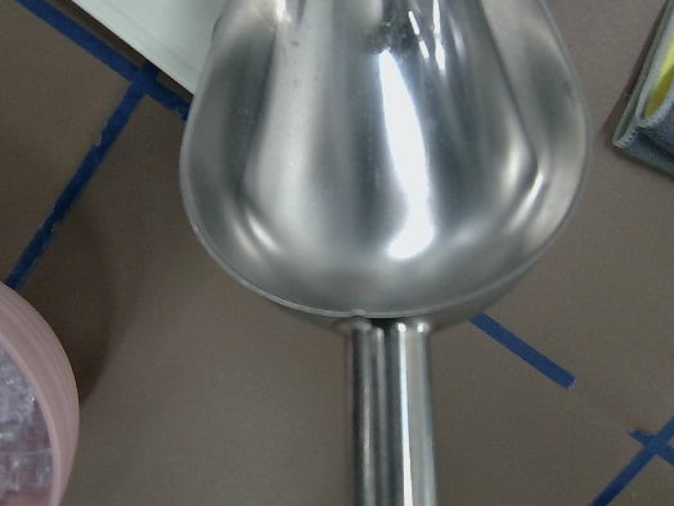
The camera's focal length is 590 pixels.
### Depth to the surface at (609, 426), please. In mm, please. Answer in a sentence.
In this image, the depth of the surface at (609, 426) is roughly 389 millimeters.

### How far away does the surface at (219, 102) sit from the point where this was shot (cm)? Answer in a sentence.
Seen from the camera, the surface at (219, 102) lies at a depth of 15.2 centimeters.

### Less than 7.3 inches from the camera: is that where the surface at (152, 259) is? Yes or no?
No.

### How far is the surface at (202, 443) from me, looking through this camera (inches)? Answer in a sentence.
The camera sees the surface at (202, 443) at a depth of 15.4 inches.

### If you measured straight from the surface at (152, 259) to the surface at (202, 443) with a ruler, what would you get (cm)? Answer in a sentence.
The distance of the surface at (152, 259) from the surface at (202, 443) is about 12.6 centimeters.

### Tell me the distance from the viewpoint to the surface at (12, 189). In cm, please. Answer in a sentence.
In camera coordinates, the surface at (12, 189) has a depth of 35.4 centimeters.

